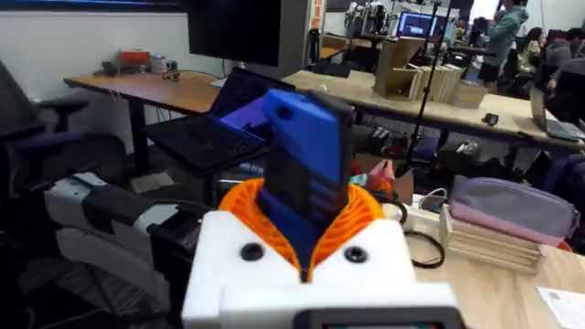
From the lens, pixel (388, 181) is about three feet away.
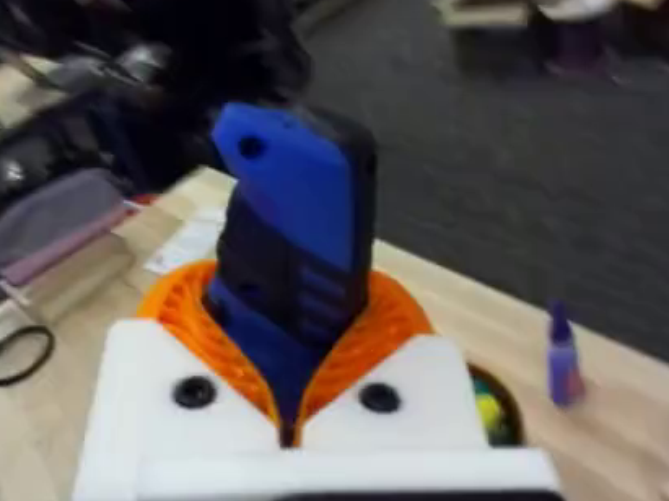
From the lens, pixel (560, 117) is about nine feet away.
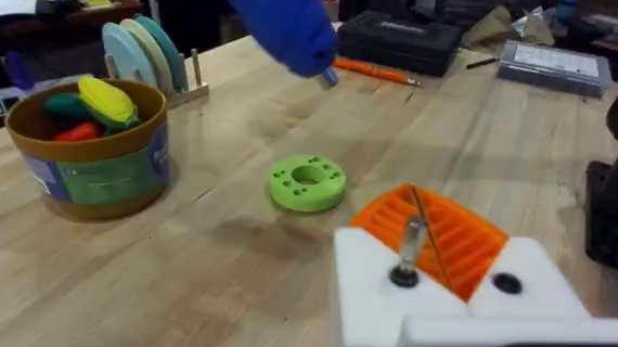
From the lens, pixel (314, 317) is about one foot away.
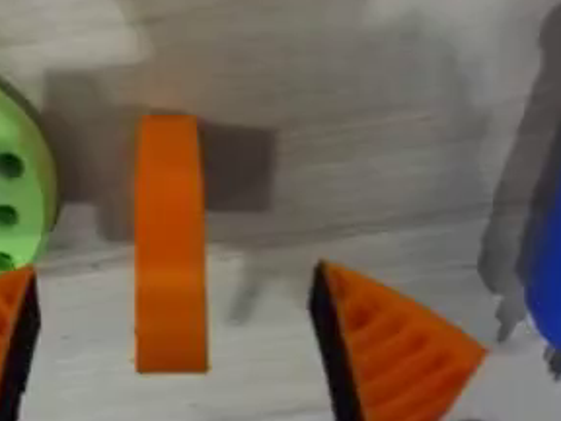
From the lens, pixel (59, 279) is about one foot away.
